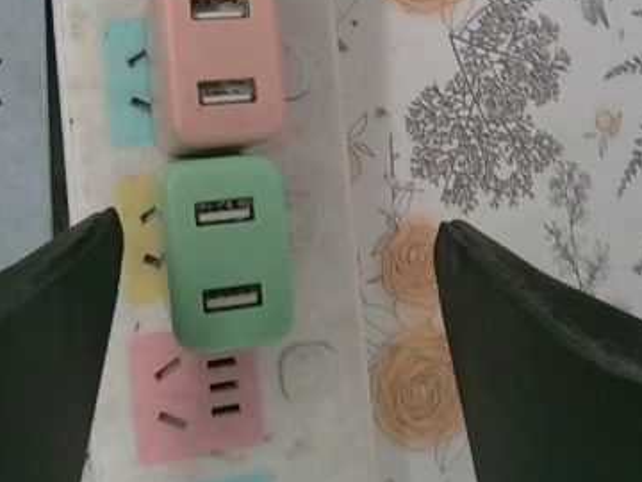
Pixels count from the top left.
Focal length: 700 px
To guard the pink plug @ column 213, row 8 against a sideways collision with the white power strip @ column 314, row 454, on which side of the pink plug @ column 213, row 8 should a bumper go, right or left? -> right
If rows were numbered upward starting from the bottom edge, which of the pink plug @ column 213, row 8 or the white power strip @ column 314, row 454 would be in a lower-numbered row? -> the white power strip
Does a push to the left in the image carry the pink plug @ column 213, row 8 toward or away from the white power strip @ column 314, row 454? -> away from
